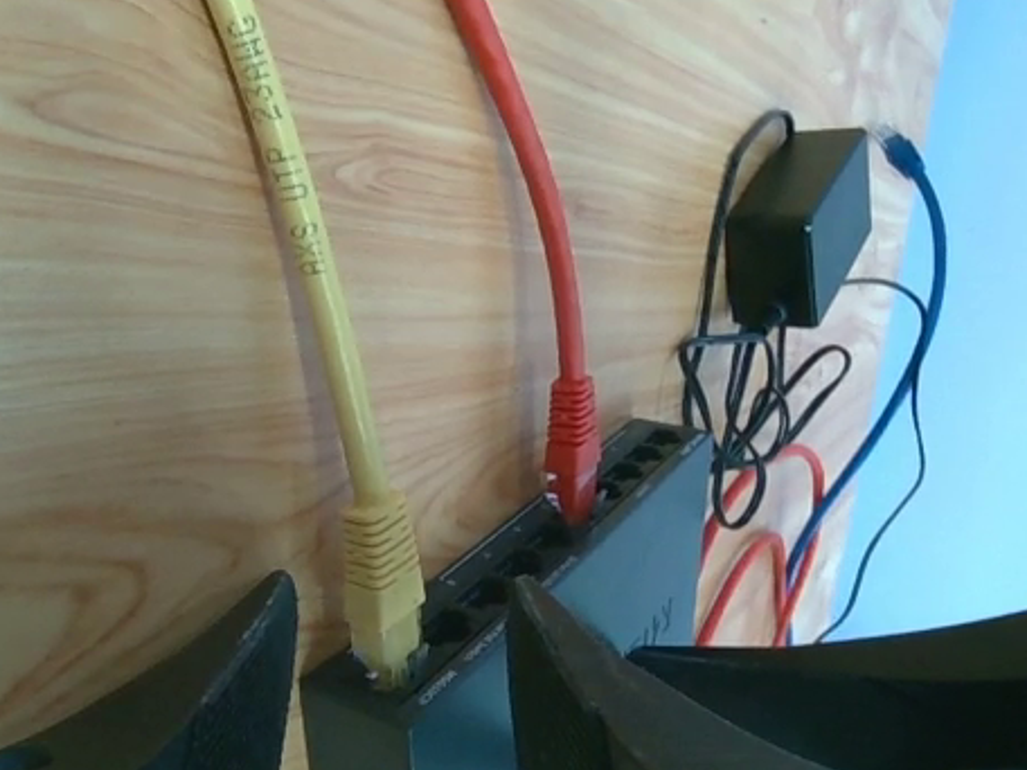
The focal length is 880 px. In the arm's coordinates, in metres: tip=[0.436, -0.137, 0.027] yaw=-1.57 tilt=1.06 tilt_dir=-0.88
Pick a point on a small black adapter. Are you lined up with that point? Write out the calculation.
Small black adapter: pixel (798, 228)
Going straight down, the gripper lands at: (391, 595)
Error right in the image ≈ 0.216 m
Error up in the image ≈ 0.062 m
Image right, in the arm's axes = (cos(yaw), sin(yaw)) = (cos(-1.57), sin(-1.57)) = (0.001, -1.000)
Image up, in the arm's axes = (-sin(yaw), cos(yaw)) = (1.000, 0.001)
Move = error right × image right + error up × image up = 0.216 × (0.001, -1.000) + 0.062 × (1.000, 0.001) = (0.062, -0.216) m
New position = tip + move = (0.436, -0.137) + (0.062, -0.216) = (0.498, -0.353) m
Distance to move = √(0.062² + (-0.216)²) = 0.225 m
Lined up (within 0.02 m)? 0.225 ≥ 0.02, so no
